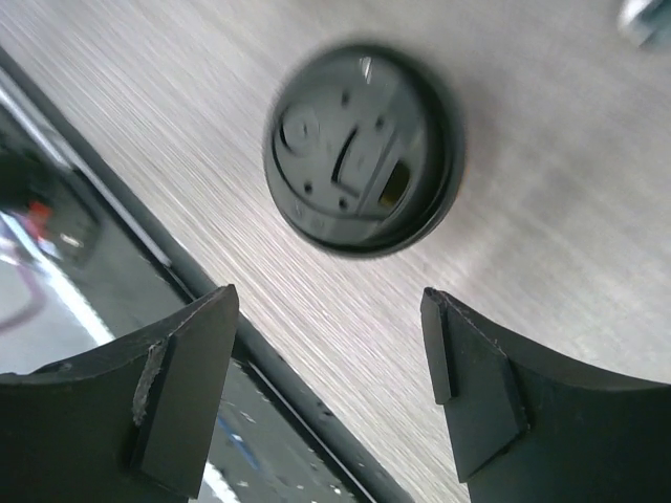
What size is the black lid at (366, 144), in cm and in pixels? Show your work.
Real size ≈ 8.1 cm
Edge pixels: (334, 252), (395, 52)
Apparent size = √((395 - 334)² + (252 - 52)²) = 209 px
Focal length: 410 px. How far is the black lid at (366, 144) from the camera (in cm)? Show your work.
Distance from the camera = focal length · real size / apparent size = 410 · 8.1 / 209 = 15.9 cm
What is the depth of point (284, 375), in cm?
33.8
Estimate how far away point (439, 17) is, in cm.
22.9
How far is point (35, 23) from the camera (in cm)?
38.7
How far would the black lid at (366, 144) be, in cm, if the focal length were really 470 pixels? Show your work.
Distance from the camera = focal length · real size / apparent size = 470 · 8.1 / 209 = 18.2 cm
